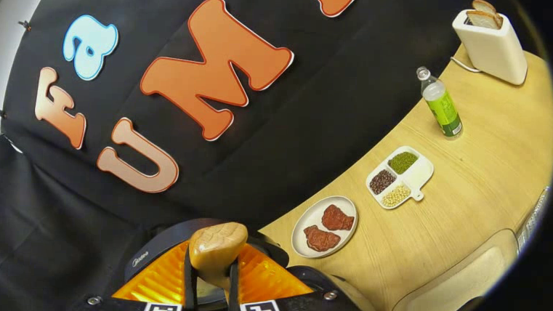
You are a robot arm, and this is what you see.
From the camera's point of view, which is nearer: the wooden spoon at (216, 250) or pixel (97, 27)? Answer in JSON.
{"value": "wooden spoon at (216, 250)"}
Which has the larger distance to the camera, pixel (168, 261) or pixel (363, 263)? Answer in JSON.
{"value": "pixel (363, 263)"}
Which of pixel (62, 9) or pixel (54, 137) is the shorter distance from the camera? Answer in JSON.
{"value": "pixel (62, 9)"}
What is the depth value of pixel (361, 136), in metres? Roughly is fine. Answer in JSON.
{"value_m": 0.73}
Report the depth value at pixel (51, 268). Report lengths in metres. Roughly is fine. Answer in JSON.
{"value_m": 0.42}
